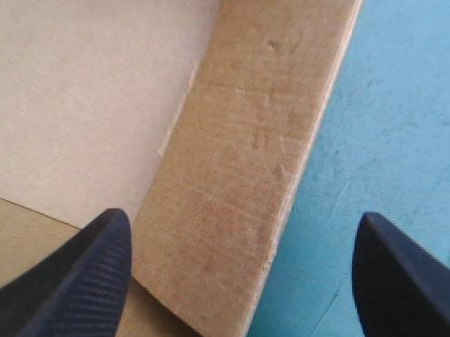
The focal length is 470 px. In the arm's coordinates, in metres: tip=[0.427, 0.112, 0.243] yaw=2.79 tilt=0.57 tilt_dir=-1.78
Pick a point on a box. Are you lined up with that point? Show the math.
Box: at (138, 62)
Spot straight below the gripper: (253, 234)
Gap right in the image ≈ -0.079 m
Gap up in the image ≈ 0.102 m
Image right, in the arm's axes = (cos(yaw), sin(yaw)) = (cos(2.79), sin(2.79)) = (-0.939, 0.344)
Image up, in the arm's axes = (-sin(yaw), cos(yaw)) = (-0.344, -0.939)
Move = gap right × image right + gap up × image up = -0.079 × (-0.939, 0.344) + 0.102 × (-0.344, -0.939) = (0.039, -0.123) m
Goal = tip + move = (0.427, 0.112) + (0.039, -0.123) = (0.466, -0.011) m
Distance to move = √(0.039² + (-0.123)²) = 0.129 m
Lined up (within 0.02 m)? 0.129 ≥ 0.02, so no
